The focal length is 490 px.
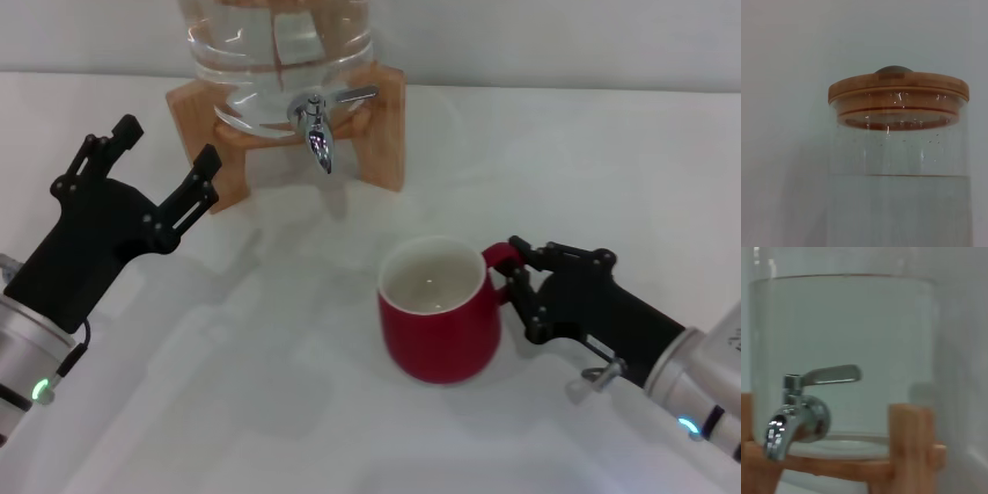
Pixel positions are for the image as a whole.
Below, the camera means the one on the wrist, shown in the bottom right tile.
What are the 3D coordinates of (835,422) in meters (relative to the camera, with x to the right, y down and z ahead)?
(-0.020, 0.037, 0.347)

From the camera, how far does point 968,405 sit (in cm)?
48.3

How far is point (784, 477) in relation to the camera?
661 millimetres

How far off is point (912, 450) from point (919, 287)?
11.8 cm

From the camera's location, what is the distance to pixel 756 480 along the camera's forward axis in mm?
404

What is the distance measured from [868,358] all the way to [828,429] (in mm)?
57

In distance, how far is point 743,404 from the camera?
403 millimetres

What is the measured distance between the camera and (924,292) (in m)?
0.36

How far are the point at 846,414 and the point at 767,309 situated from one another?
0.312ft

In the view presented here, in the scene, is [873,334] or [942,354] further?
[942,354]

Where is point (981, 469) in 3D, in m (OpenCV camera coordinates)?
(0.110, 0.094, 0.477)

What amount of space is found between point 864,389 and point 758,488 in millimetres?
139

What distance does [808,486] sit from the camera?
2.063 ft

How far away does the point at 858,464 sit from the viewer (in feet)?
1.09

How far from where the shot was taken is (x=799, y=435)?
313mm

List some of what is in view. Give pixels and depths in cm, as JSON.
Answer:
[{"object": "faucet", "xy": [800, 414], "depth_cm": 31.8}]

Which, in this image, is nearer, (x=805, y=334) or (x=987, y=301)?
(x=805, y=334)

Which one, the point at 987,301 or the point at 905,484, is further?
the point at 987,301
